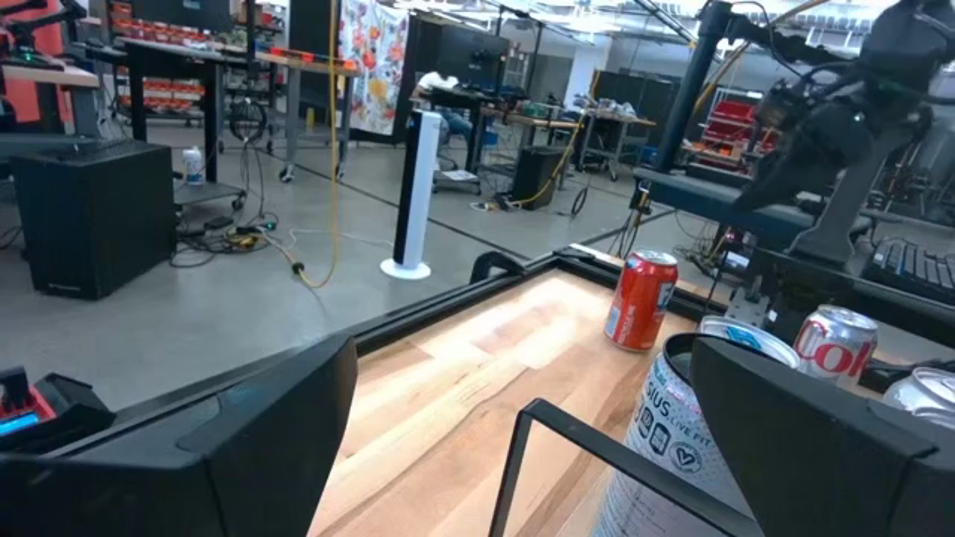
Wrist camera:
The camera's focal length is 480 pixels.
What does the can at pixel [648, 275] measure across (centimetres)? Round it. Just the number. 7
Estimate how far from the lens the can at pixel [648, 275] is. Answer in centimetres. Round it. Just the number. 58
